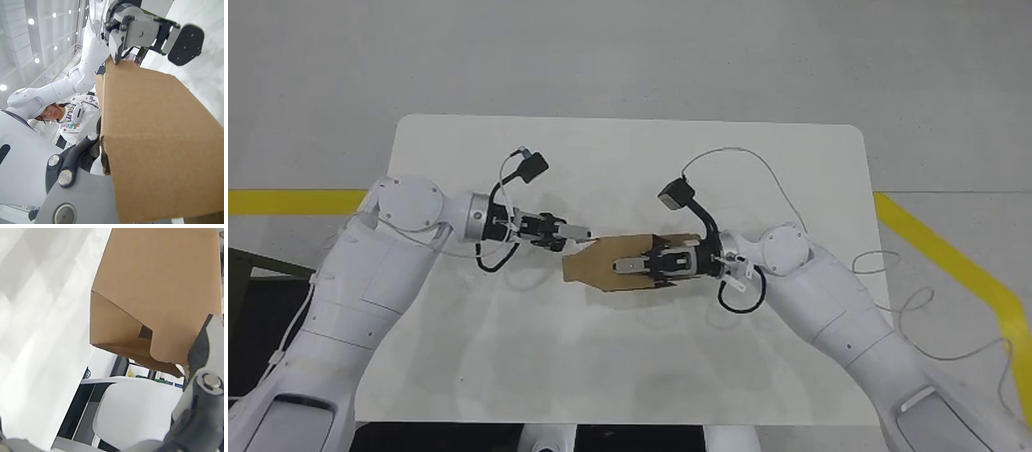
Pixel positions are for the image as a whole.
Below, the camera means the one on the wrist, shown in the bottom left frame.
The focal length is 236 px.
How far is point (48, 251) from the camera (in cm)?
27.0
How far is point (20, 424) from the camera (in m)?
0.273
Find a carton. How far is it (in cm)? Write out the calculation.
Location: (158, 284)
Edge pixels: (103, 253), (221, 296)
Apparent size = √((221 − 103)² + (296 − 253)²) = 126 px
Physical size ≈ 8.0 cm
Depth = focal length × physical size / apparent size = 236 × 8.0 / 126 = 15.0 cm
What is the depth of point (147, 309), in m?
0.142
